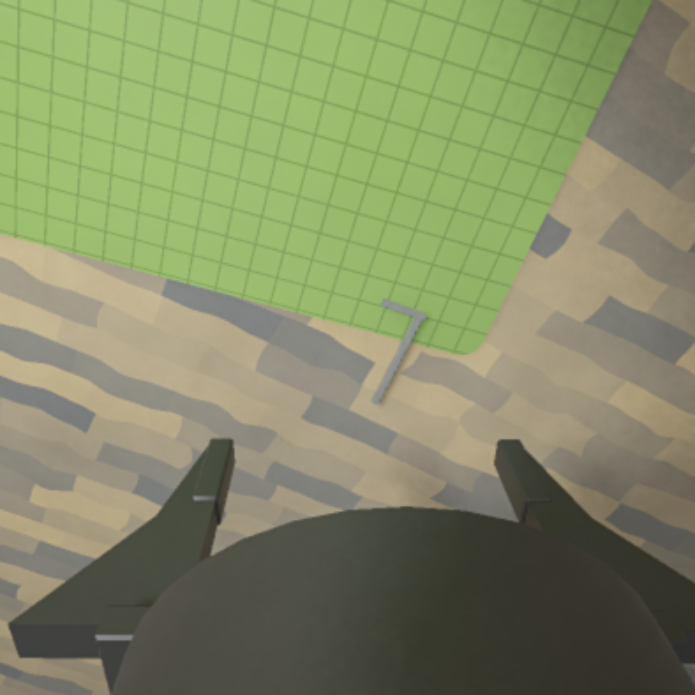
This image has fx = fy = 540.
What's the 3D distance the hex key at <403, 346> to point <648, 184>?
approximately 12.3cm
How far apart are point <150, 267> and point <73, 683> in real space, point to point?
approximately 36.2cm
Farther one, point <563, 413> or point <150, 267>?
point <563, 413>
